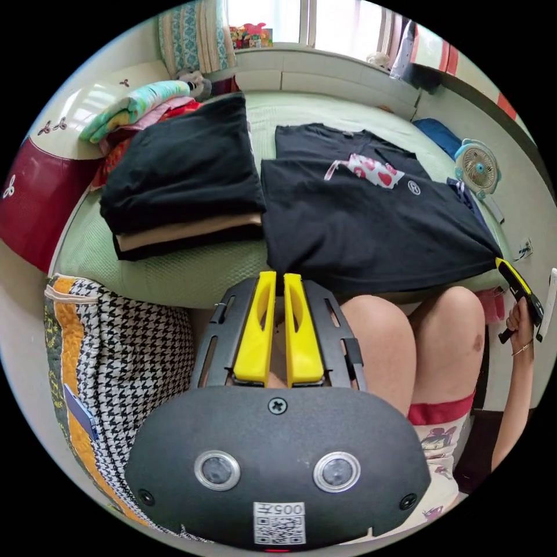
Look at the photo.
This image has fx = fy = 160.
Is the surface at (174, 178) less than 80cm out from the lens? (Y/N) Y
Give me the range from the camera to the surface at (153, 393). In centimeters, please. No need to be exact. 61
camera to the surface at (211, 260) distance pls
In centimeters, please. No need to be exact. 45
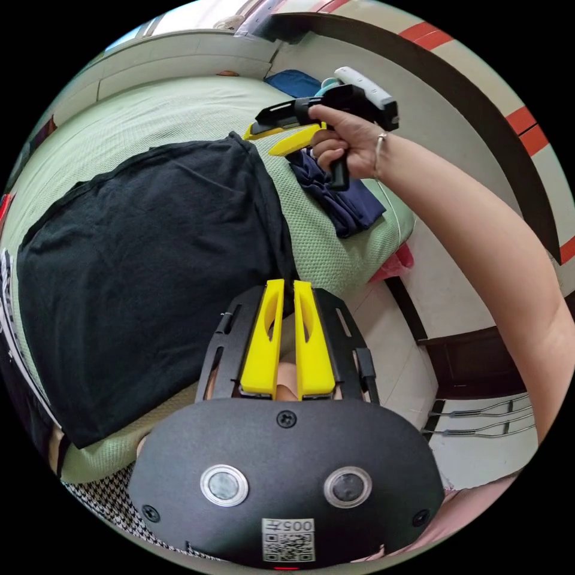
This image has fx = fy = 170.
Is the surface at (235, 263) less than 40cm out from the lens? (Y/N) Y
Give me the range from the camera to the surface at (153, 325). In centimeters, please. No need to be exact. 18
camera to the surface at (260, 261) distance pls
In centimeters, please. No need to be exact. 26
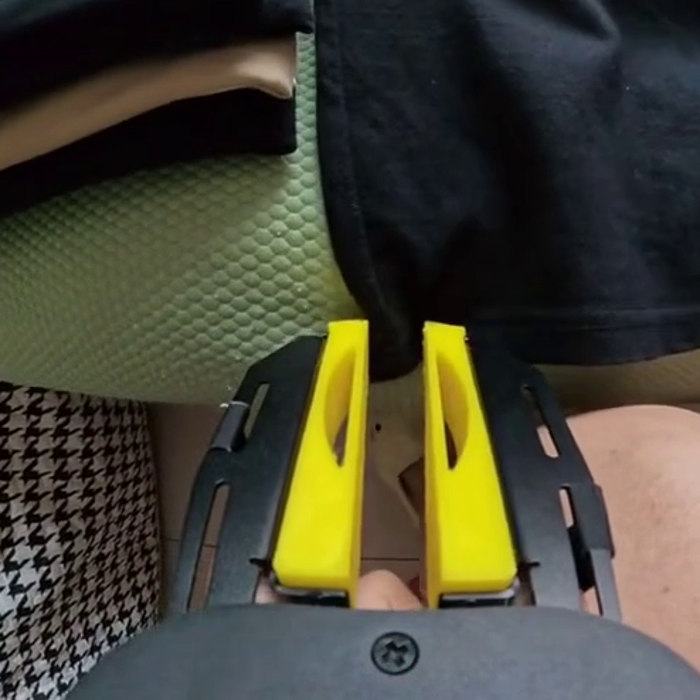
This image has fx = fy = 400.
Is the surface at (500, 685) less than 10cm out from the lens? (Y/N) Y
Give me the range from the camera to the surface at (265, 644). In centimeters, please. No need to be exact. 5
camera to the surface at (461, 585) distance pls
In centimeters, please. No need to be exact. 6
